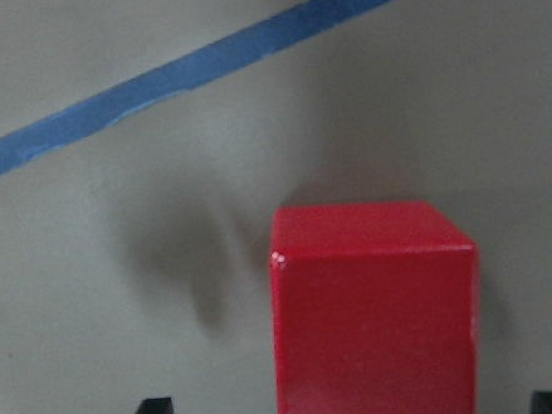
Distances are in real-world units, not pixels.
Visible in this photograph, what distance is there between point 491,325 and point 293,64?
10.6 cm

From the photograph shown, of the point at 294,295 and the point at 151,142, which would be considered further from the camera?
the point at 151,142

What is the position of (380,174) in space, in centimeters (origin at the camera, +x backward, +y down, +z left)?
(-18.0, -1.0, -3.2)

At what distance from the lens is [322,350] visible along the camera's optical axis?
13.6 centimetres

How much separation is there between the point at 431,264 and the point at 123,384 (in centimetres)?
11.5

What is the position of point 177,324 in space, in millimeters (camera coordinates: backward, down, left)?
(-190, 38, 31)

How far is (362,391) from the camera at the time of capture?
138 millimetres

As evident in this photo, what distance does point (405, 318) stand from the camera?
0.13 m

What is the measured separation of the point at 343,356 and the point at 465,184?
0.07 metres

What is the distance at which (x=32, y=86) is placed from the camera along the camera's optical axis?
17.5cm

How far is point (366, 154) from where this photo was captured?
7.03 inches

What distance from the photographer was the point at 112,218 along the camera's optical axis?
0.18 metres

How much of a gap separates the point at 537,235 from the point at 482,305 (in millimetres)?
28

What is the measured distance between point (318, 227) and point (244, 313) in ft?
0.16

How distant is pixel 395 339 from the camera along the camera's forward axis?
0.14 m

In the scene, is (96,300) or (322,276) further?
(96,300)

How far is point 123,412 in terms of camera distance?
0.20m

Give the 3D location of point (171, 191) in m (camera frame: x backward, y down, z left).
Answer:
(-0.181, -0.005, 0.032)

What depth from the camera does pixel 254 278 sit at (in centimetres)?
18.7

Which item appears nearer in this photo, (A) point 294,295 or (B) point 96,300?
(A) point 294,295

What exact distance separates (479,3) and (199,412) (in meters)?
0.16
